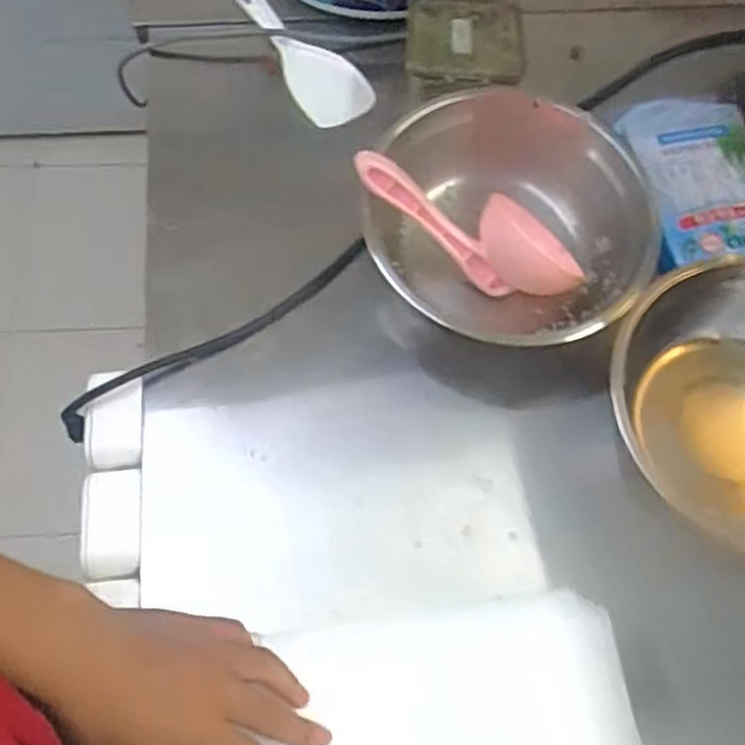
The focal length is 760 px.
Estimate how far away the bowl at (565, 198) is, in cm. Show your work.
Opposite edges: (362, 216), (658, 216)
Real size ~ 25.3 cm
Apparent size = 658 - 362 = 296 px
Depth = focal length * real size / apparent size = 760 * 25.3 / 296 = 65.0 cm
